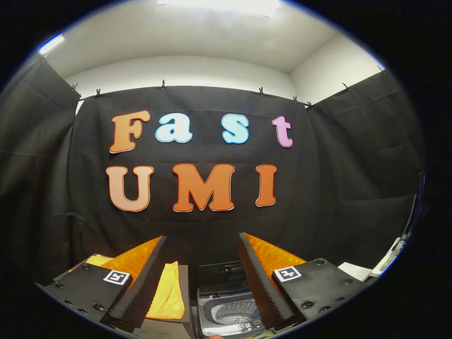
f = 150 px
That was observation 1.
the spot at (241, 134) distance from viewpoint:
99.1cm.
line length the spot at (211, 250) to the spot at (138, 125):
104.2cm.
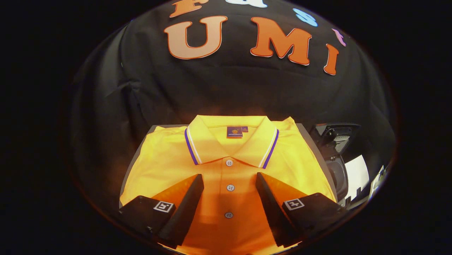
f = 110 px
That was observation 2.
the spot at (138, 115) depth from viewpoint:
55.6cm.
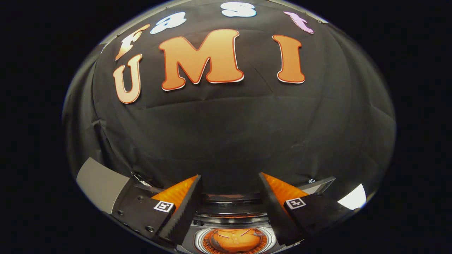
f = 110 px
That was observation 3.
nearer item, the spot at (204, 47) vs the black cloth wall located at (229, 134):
The spot at (204, 47).
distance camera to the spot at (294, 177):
69.7cm.
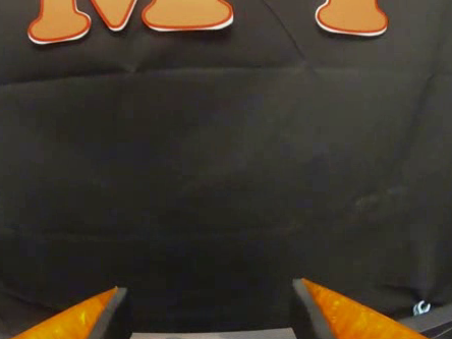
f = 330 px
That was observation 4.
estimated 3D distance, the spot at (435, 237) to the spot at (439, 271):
18.1cm.
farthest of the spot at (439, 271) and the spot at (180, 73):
The spot at (439, 271).
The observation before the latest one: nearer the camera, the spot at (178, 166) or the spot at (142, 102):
The spot at (142, 102).
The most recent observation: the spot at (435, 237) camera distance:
75.0cm.
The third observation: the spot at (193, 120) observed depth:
51.0cm.
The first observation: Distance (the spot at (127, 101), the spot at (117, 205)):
86.7cm.
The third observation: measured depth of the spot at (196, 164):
62.9cm.
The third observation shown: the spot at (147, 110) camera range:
48.4cm.
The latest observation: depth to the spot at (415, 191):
68.1cm.
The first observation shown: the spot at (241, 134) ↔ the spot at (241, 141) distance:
5.8cm.
